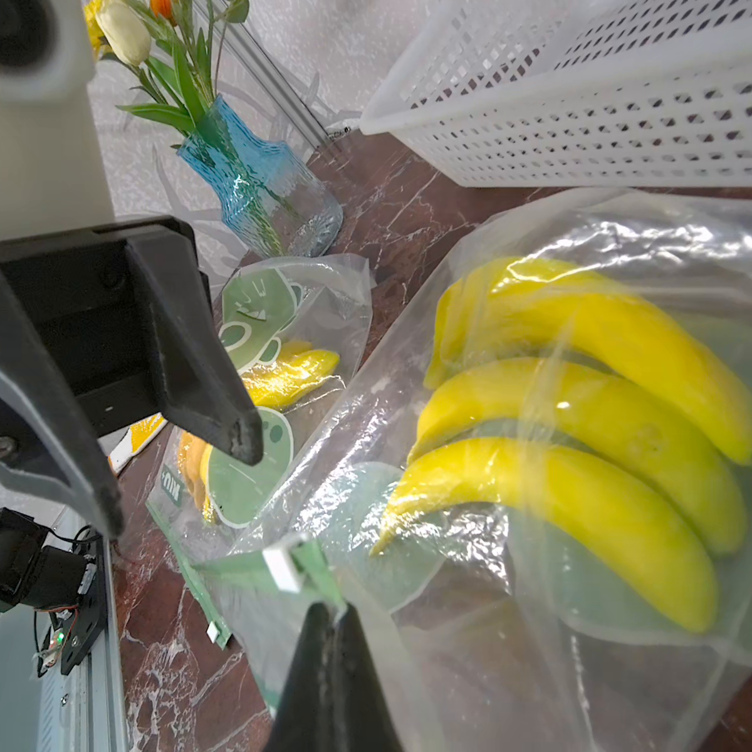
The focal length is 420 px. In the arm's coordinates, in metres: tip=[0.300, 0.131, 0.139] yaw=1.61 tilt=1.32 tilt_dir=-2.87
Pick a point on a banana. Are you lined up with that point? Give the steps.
Banana: pixel (553, 481)
Where the gripper would land, going straight down: (558, 707)
Error right in the picture ≈ 0.037 m
Error up in the picture ≈ 0.059 m
Picture right, in the arm's axes = (cos(yaw), sin(yaw)) = (cos(1.61), sin(1.61)) = (-0.039, 0.999)
Picture up, in the arm's axes = (-sin(yaw), cos(yaw)) = (-0.999, -0.039)
Move = error right × picture right + error up × picture up = 0.037 × (-0.039, 0.999) + 0.059 × (-0.999, -0.039) = (-0.060, 0.035) m
New position = tip + move = (0.300, 0.131) + (-0.060, 0.035) = (0.240, 0.166) m
Length of the move = √((-0.060)² + 0.035²) = 0.069 m
Lined up (within 0.02 m)? 0.069 ≥ 0.02, so no
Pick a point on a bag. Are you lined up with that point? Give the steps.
Bag: pixel (653, 369)
Where the gripper would land, going straight down: (558, 707)
Error right in the picture ≈ 0.084 m
Error up in the picture ≈ 0.080 m
Picture right, in the arm's axes = (cos(yaw), sin(yaw)) = (cos(1.61), sin(1.61)) = (-0.039, 0.999)
Picture up, in the arm's axes = (-sin(yaw), cos(yaw)) = (-0.999, -0.039)
Move = error right × picture right + error up × picture up = 0.084 × (-0.039, 0.999) + 0.080 × (-0.999, -0.039) = (-0.083, 0.081) m
New position = tip + move = (0.300, 0.131) + (-0.083, 0.081) = (0.217, 0.212) m
Length of the move = √((-0.083)² + 0.081²) = 0.116 m
Lined up (within 0.02 m)? 0.116 ≥ 0.02, so no
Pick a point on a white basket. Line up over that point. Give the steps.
White basket: pixel (553, 92)
Where the gripper would land, going straight down: (558, 707)
Error right in the picture ≈ 0.109 m
Error up in the picture ≈ 0.198 m
Picture right, in the arm's axes = (cos(yaw), sin(yaw)) = (cos(1.61), sin(1.61)) = (-0.039, 0.999)
Picture up, in the arm's axes = (-sin(yaw), cos(yaw)) = (-0.999, -0.039)
Move = error right × picture right + error up × picture up = 0.109 × (-0.039, 0.999) + 0.198 × (-0.999, -0.039) = (-0.202, 0.101) m
New position = tip + move = (0.300, 0.131) + (-0.202, 0.101) = (0.098, 0.232) m
Length of the move = √((-0.202)² + 0.101²) = 0.226 m
Already lined up (within 0.02 m)? 0.226 ≥ 0.02, so no
